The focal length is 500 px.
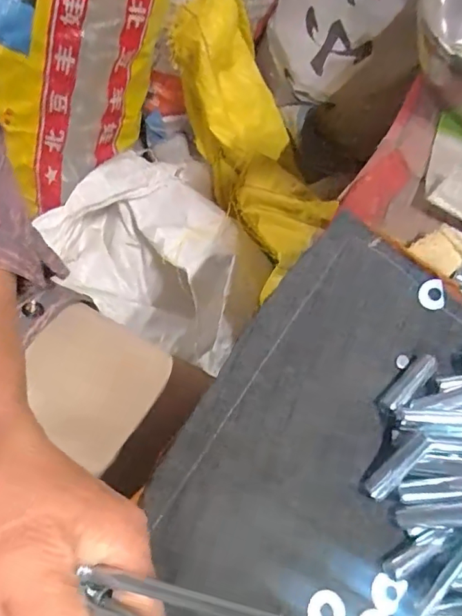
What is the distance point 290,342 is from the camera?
28.7cm

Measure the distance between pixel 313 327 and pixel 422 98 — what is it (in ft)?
0.798

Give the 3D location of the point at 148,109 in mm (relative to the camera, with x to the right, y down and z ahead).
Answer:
(-156, -372, 949)

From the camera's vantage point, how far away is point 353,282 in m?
0.308

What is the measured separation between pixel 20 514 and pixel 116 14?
668 mm

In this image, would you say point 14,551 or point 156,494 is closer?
point 14,551

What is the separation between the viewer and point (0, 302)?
26.2 cm

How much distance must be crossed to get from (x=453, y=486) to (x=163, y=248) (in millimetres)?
544

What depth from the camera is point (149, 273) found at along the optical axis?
797mm

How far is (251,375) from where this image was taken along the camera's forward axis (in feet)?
0.923

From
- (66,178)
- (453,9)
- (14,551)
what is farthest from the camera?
(66,178)

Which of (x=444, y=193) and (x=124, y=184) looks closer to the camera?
(x=444, y=193)

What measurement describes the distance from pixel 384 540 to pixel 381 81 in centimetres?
78.7

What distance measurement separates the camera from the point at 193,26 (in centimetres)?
77.7

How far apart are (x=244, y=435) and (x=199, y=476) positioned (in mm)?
32

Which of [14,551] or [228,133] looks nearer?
[14,551]

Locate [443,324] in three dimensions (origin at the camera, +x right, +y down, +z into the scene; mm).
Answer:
(133, 11, 312)

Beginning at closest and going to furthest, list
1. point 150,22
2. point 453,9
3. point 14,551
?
point 14,551 → point 453,9 → point 150,22

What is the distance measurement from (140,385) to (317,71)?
707 mm

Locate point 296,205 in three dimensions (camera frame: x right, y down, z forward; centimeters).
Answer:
(8.7, -13.7, 67.0)

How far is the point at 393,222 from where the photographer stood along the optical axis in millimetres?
366

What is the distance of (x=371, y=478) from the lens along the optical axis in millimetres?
268

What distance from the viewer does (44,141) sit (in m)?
0.730
